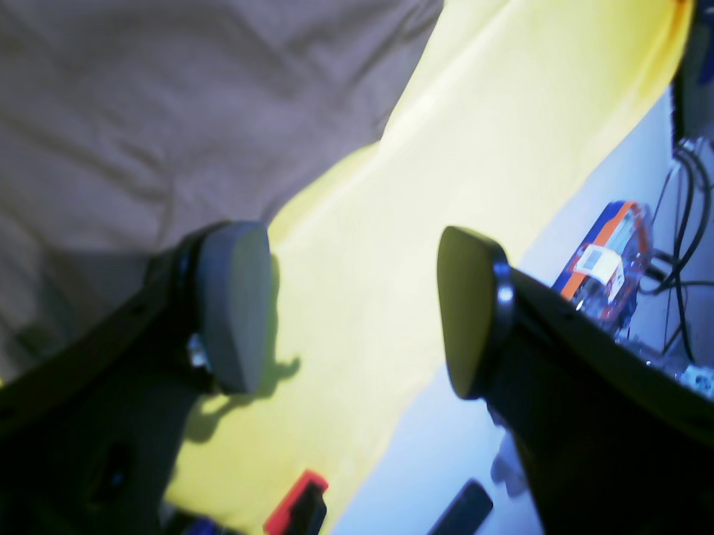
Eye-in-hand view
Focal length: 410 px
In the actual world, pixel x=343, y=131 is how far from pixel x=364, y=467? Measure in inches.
Roughly 11.0 in in a straight line.

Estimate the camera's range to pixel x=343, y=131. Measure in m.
It's 0.257 m away.

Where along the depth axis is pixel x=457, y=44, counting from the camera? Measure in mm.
Its depth is about 286 mm.

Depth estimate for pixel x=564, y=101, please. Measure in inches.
Its depth is about 15.1 in.

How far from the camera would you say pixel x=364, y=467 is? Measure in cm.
I'd say 35.5 cm.

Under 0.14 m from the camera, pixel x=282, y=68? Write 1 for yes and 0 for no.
0

